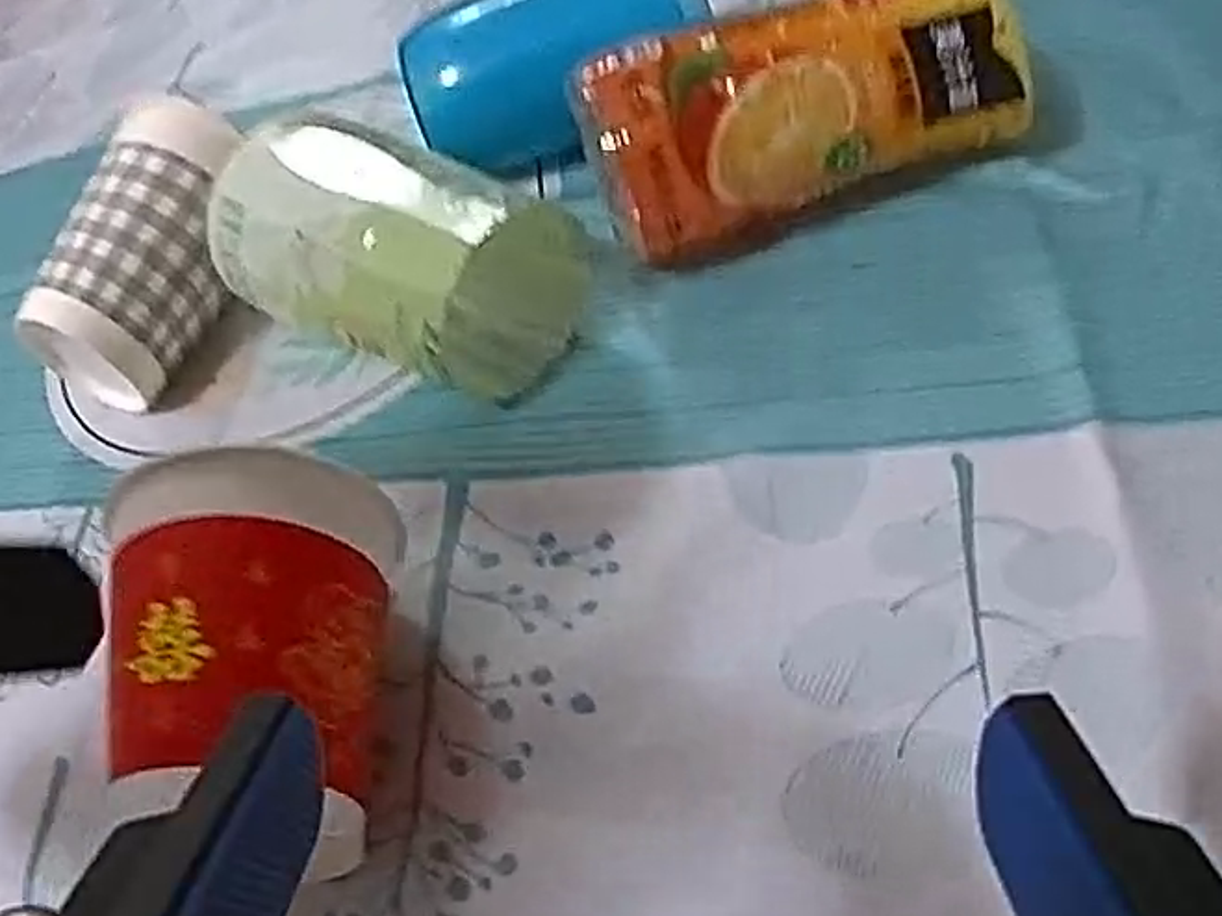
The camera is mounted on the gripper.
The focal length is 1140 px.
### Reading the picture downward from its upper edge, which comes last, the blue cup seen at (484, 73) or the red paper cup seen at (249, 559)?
the red paper cup

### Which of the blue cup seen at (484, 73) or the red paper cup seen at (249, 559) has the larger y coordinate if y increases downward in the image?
the red paper cup

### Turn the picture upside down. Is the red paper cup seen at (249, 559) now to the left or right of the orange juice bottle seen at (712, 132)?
right

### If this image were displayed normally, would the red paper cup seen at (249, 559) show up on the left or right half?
left

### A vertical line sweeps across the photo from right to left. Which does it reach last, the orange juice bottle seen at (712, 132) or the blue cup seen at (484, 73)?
the blue cup

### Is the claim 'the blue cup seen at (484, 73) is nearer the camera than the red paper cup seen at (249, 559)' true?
no

